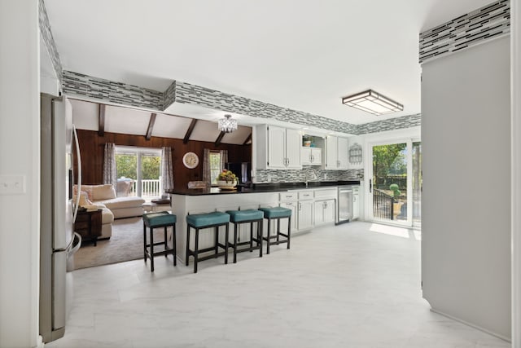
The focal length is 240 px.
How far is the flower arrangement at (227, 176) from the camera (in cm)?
388.5
